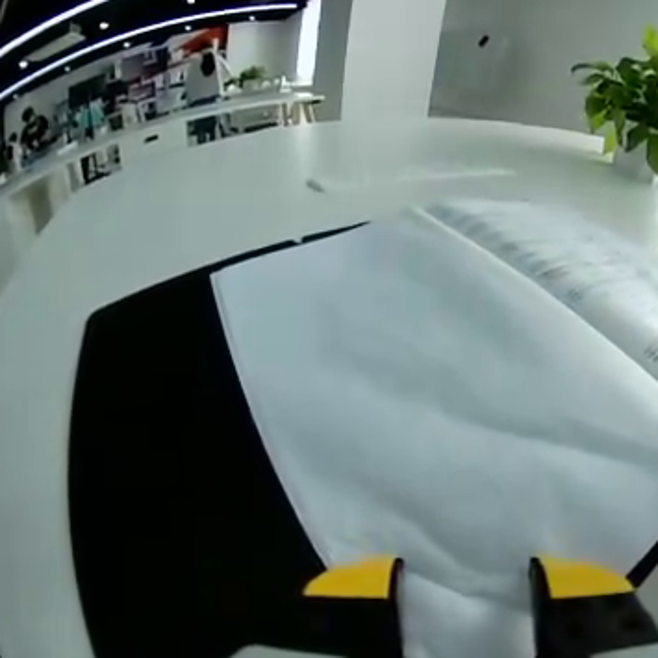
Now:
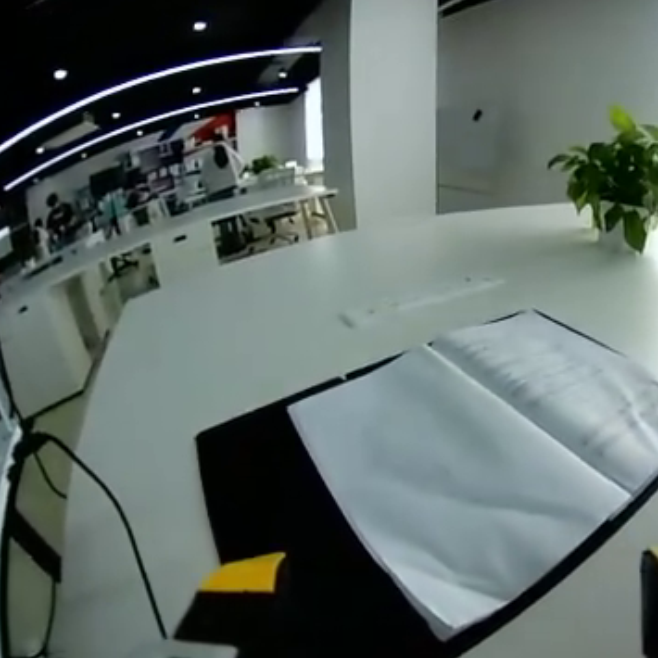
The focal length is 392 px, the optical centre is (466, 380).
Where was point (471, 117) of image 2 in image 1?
[477, 42]
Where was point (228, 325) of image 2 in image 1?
[172, 196]
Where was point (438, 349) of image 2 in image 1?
[435, 215]
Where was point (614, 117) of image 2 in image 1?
[647, 40]
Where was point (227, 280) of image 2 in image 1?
[189, 159]
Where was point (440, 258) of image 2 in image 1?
[436, 145]
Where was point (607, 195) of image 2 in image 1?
[632, 114]
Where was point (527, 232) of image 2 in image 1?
[534, 141]
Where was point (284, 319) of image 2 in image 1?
[238, 186]
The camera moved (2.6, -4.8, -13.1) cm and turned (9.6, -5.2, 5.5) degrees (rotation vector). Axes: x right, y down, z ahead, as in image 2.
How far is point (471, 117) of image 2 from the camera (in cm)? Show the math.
Same point in image 1: (477, 42)
Lens distortion: too large to triangulate
Depth by eye ≈ 292.4 cm
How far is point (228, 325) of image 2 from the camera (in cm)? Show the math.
Same point in image 1: (172, 196)
Lens distortion: too large to triangulate
Depth by eye ≈ 56.3 cm
